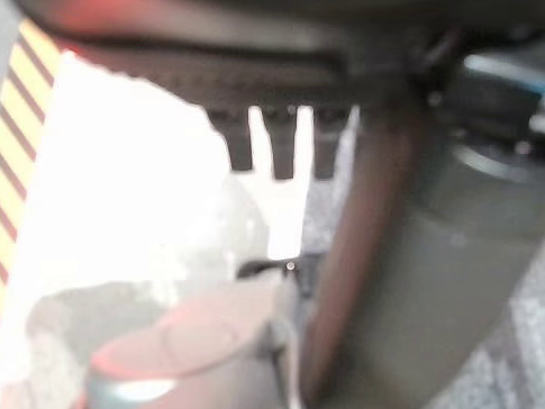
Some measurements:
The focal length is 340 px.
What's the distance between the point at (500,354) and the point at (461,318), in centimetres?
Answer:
53.2 centimetres.
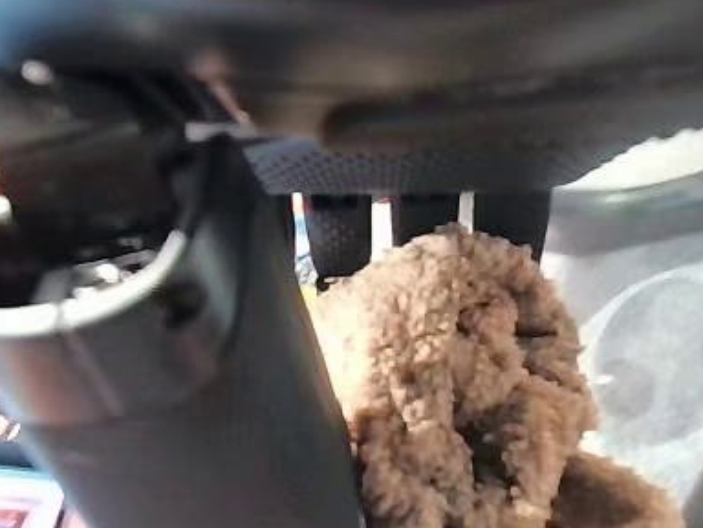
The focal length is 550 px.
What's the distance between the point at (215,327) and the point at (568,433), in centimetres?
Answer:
5.3 centimetres.
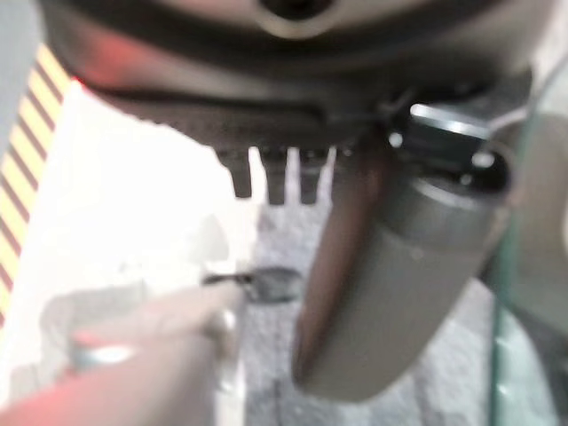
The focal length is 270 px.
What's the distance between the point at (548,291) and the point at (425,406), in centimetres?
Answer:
45.3 centimetres.
